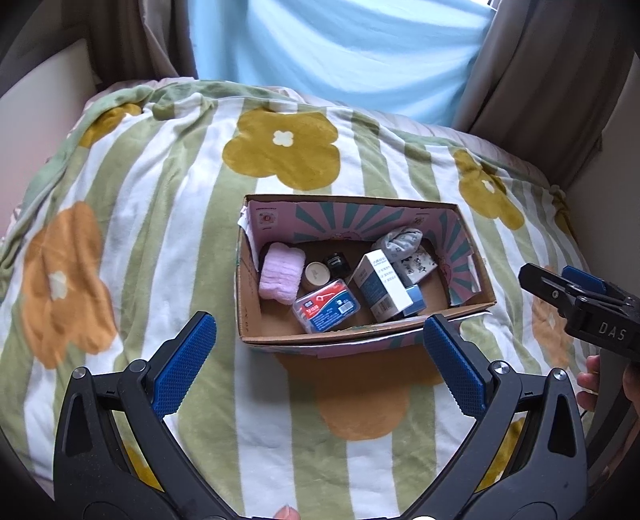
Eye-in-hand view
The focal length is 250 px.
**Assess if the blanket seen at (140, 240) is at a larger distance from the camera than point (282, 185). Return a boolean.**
False

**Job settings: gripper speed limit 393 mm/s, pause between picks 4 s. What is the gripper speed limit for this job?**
The gripper speed limit is 393 mm/s.

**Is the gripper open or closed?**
Open

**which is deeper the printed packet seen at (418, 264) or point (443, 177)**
Point (443, 177)

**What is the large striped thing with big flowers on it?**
A bed cover

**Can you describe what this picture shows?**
A gripper with blue pads is held over a bed with a striped, flowered cover, where an open cardboard box holds several small items.

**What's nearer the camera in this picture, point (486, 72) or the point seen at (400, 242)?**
The point seen at (400, 242)

